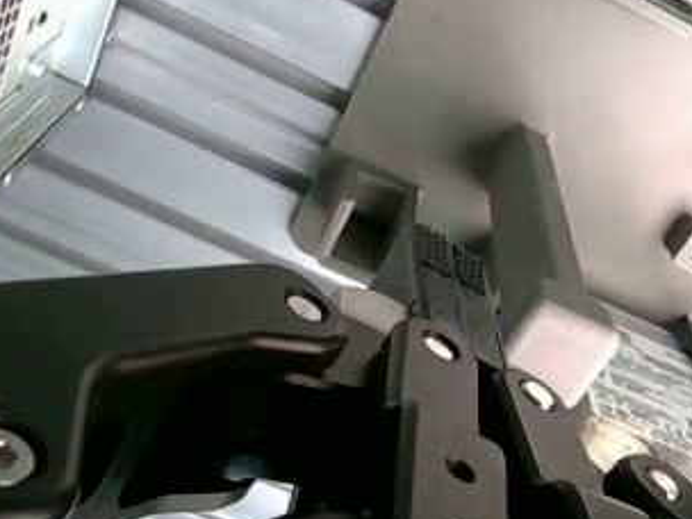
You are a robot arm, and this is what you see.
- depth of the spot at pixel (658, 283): 384 mm
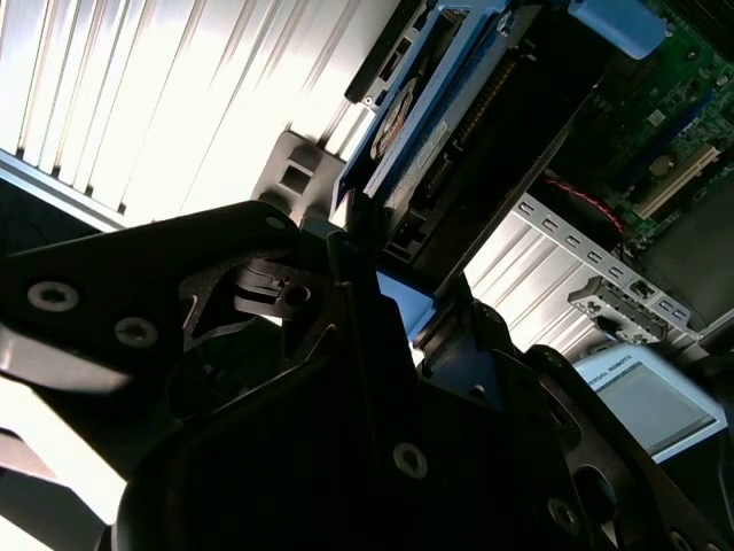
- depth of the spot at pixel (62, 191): 522 mm
